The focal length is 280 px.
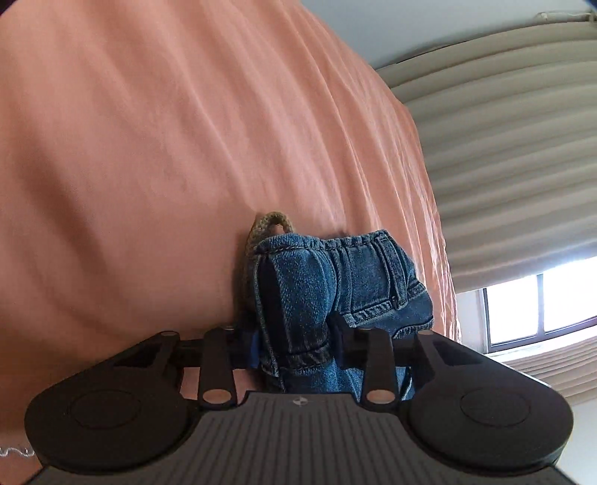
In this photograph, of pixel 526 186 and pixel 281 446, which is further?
pixel 526 186

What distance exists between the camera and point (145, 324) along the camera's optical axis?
8.9 cm

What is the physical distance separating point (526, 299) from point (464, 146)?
1.129 metres

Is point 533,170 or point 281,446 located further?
point 533,170

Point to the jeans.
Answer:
(335,282)

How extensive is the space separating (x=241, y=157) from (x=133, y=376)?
4.28 inches

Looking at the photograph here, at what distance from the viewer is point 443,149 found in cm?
123.4

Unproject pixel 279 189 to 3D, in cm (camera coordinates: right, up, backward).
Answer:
(-1.2, 3.4, -15.3)

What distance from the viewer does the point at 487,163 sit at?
1.140 meters

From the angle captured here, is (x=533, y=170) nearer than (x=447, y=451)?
No

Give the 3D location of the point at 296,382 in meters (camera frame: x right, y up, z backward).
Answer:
(-0.002, -0.058, -0.113)

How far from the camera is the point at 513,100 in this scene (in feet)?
3.160

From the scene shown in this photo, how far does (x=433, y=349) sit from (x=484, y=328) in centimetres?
189.1

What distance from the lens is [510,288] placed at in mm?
1447

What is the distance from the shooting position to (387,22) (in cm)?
78.7

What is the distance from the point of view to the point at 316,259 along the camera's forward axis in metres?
0.125

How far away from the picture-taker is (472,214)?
1254 millimetres

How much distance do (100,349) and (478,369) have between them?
0.119m

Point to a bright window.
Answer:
(541, 306)

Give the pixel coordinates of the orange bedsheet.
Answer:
[167,150]
